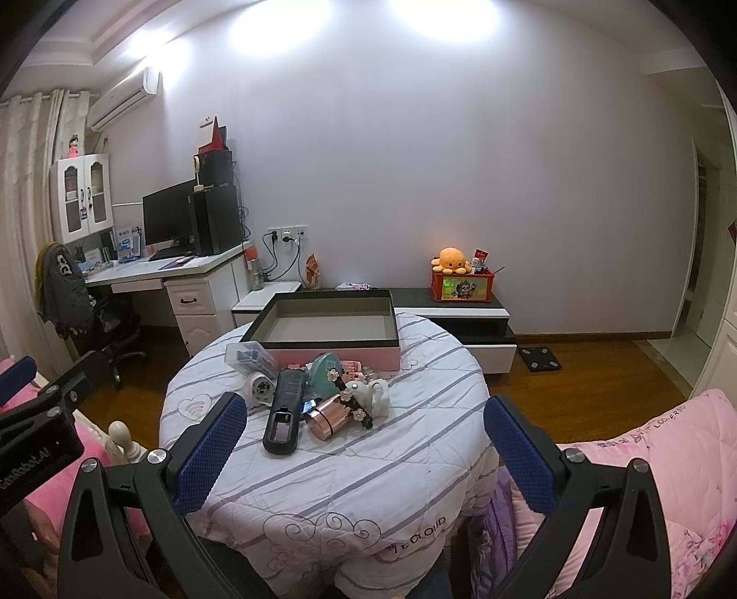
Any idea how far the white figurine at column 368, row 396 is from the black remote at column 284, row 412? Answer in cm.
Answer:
11.6
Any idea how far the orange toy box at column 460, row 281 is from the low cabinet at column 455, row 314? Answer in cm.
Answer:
19.8
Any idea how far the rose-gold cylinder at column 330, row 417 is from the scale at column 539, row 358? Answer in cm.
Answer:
171.1
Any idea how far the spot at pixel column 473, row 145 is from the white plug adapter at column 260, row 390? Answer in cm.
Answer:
161.0
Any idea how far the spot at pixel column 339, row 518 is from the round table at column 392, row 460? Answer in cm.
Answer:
9.6
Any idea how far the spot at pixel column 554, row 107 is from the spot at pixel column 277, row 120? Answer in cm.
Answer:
172.7
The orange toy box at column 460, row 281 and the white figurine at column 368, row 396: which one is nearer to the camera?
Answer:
white figurine
